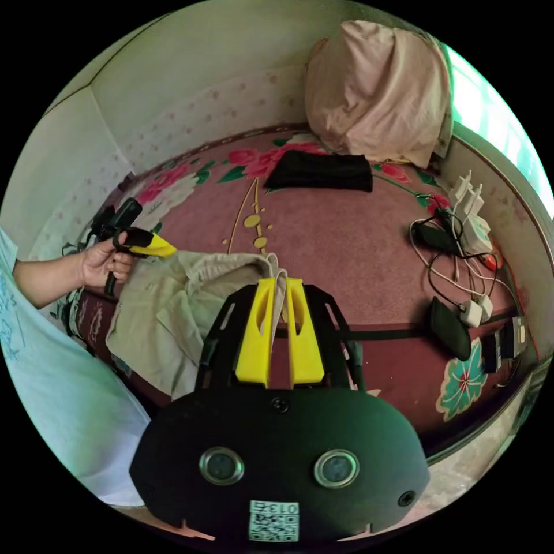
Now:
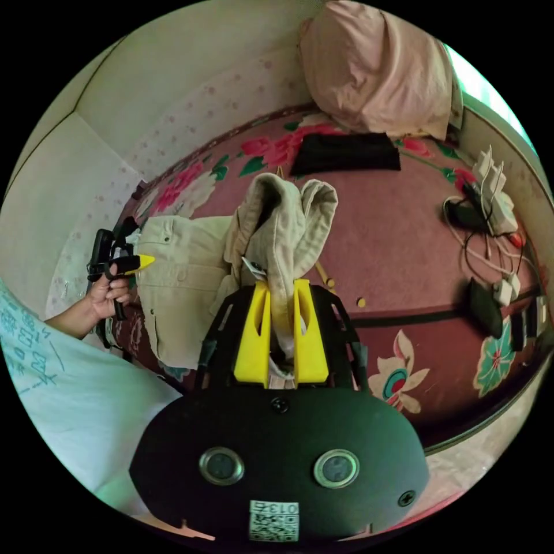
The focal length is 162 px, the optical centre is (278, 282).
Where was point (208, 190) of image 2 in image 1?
[187, 191]
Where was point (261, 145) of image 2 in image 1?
[246, 156]
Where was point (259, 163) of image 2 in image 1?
[240, 172]
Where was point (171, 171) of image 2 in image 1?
[160, 168]
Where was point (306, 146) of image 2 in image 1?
[287, 162]
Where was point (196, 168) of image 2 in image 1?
[183, 168]
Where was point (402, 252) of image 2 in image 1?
[357, 268]
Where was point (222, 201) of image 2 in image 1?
[196, 204]
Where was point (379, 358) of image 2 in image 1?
hidden
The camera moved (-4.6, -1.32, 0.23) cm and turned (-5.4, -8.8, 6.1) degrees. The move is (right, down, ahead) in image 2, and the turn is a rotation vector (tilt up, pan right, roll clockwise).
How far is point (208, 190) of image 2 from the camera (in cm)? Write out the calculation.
Match in image 1: (187, 191)
Lens distortion: too large to triangulate
Estimated depth ≈ 59.9 cm
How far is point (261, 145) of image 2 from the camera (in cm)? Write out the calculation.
Match in image 1: (246, 156)
Lens distortion: too large to triangulate
Estimated depth ≈ 62.4 cm
